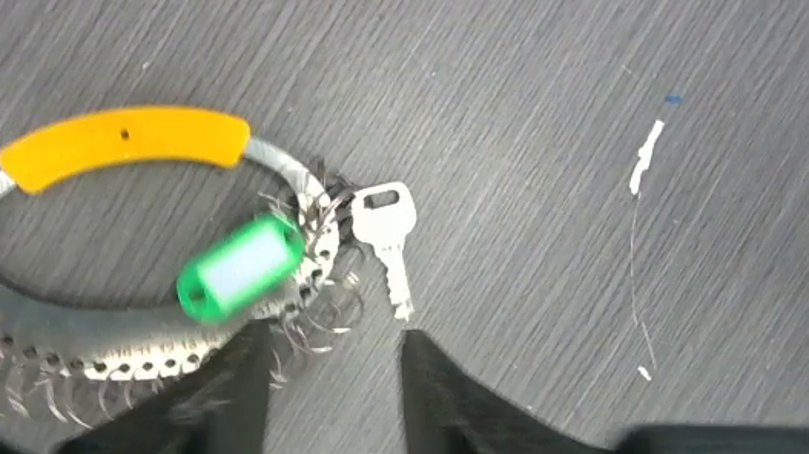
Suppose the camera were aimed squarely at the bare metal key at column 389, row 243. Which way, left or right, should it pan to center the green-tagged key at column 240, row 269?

left

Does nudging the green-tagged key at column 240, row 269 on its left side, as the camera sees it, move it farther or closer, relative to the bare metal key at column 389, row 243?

closer

